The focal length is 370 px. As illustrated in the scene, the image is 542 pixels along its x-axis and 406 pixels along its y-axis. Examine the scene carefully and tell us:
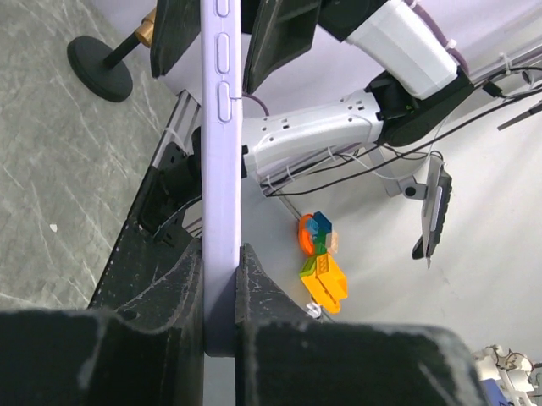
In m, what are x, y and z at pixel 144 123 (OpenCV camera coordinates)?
(-0.212, -0.132, 0.595)

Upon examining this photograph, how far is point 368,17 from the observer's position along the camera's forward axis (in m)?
0.334

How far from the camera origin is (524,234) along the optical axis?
130.8 cm

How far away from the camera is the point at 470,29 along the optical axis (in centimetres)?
73.7

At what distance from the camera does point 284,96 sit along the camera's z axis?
776 millimetres

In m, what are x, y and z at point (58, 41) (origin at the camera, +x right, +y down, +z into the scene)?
(-0.305, -0.233, 0.497)

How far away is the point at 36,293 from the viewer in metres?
0.330

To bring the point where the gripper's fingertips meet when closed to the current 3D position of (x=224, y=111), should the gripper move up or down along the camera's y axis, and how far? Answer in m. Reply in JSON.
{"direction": "up", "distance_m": 0.046}

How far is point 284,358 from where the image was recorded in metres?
0.032

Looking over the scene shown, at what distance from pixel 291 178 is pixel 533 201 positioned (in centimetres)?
84.1

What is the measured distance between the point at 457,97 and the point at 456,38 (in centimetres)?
36.9

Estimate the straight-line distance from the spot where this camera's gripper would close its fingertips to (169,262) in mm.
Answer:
382

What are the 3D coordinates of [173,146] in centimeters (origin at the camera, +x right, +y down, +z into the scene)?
(-17.0, -9.7, 62.2)

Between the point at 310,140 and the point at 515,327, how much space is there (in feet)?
5.855

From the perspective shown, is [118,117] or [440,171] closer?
[118,117]

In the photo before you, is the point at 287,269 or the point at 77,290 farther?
the point at 287,269

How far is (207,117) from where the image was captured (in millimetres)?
108

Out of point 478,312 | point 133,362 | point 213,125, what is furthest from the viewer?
point 478,312

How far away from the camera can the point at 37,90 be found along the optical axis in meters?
0.429

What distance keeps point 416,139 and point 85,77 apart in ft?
1.566

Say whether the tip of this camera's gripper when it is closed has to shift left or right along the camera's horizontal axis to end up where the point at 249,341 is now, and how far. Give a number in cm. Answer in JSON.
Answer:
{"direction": "right", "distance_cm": 1.6}

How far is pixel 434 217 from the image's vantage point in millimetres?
678

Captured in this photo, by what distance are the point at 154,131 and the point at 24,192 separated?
28.0 cm

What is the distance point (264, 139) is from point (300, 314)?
1.415 feet

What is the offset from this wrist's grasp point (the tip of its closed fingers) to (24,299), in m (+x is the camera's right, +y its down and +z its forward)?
(-0.210, 0.071, 0.170)

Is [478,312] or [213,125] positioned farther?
[478,312]

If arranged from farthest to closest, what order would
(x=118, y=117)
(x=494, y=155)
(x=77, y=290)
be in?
(x=494, y=155) > (x=118, y=117) > (x=77, y=290)
